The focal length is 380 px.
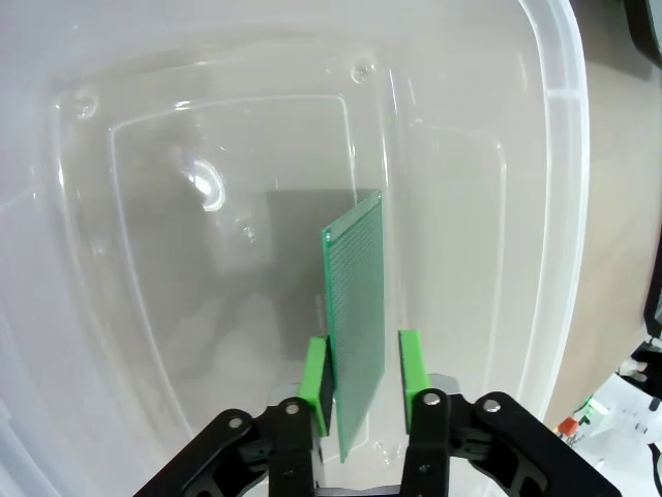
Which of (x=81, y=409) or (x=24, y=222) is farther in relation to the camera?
(x=81, y=409)

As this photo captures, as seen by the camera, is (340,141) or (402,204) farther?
(402,204)

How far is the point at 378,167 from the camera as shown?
198 mm

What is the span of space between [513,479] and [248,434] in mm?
74

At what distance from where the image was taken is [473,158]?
0.528 ft

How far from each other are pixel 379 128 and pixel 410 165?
2.7cm

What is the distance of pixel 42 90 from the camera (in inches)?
4.58

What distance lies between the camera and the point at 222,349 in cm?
18.7

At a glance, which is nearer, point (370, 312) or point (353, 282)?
point (353, 282)

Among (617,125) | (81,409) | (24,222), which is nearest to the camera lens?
(24,222)

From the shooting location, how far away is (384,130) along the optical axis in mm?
193

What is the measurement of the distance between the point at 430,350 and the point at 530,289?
9.8 centimetres

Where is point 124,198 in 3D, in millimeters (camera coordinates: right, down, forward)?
(-91, -24, 147)

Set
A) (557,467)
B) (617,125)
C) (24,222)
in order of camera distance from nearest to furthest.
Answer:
1. (557,467)
2. (24,222)
3. (617,125)

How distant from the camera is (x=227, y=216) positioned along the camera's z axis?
6.72 inches

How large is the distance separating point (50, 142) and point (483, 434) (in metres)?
0.19

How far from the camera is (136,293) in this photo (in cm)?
16.0

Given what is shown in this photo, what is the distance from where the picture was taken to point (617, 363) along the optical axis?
503 mm

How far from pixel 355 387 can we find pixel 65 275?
5.64 inches

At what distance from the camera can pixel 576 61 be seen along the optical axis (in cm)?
10.2

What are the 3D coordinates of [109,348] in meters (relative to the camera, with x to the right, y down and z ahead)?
(-0.110, 0.047, 0.160)

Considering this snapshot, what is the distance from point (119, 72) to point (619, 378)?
1.12 m

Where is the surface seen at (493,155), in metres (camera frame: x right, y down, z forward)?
(0.071, -0.043, 0.149)
